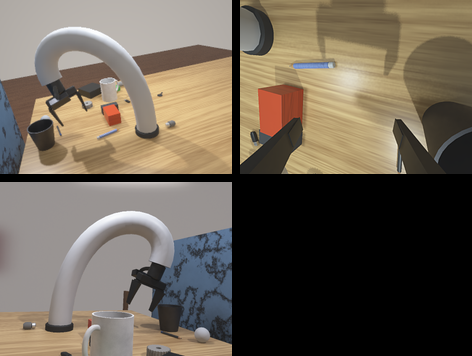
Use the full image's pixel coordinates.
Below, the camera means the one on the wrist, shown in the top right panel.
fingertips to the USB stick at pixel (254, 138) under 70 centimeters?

yes

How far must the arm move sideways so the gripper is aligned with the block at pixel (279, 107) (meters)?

0.120 meters left, approximately.

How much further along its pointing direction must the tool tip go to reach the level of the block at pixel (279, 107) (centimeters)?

About 6.4 centimeters, forward only.

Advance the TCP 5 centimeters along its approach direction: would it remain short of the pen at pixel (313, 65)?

yes

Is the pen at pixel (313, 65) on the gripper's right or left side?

Left, judging by the image.

